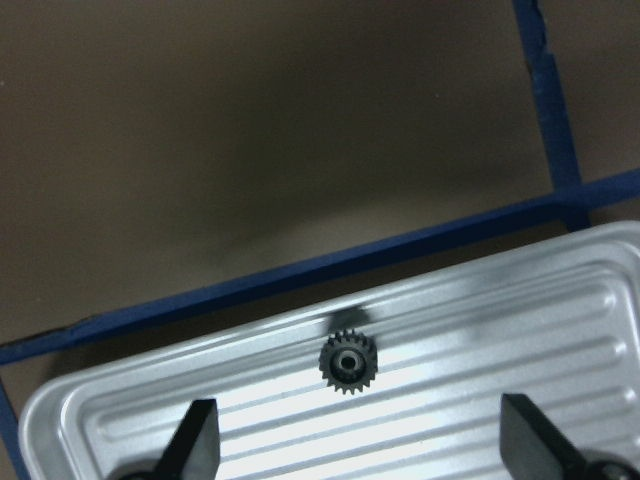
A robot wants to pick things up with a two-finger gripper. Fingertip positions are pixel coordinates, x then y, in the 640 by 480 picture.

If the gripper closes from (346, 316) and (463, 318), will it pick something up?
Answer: No

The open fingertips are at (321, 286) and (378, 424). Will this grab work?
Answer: No

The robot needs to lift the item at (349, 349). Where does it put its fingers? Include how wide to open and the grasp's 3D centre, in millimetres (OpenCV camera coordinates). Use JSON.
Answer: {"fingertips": [[293, 350], [407, 359]], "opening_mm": 43, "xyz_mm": [11, 44, 177]}

